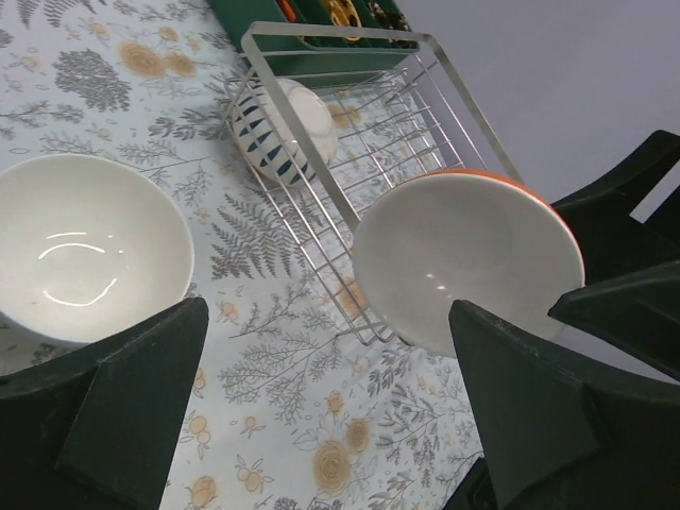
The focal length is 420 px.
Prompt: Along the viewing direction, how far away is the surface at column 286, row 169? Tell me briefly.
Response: That's 0.39 m.

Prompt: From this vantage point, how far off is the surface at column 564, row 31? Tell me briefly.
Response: The surface at column 564, row 31 sits about 0.62 m away.

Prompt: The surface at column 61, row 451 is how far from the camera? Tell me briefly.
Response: Somewhere near 0.07 m.

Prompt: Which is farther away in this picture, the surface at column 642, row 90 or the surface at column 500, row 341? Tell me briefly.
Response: The surface at column 642, row 90 lies farther out.

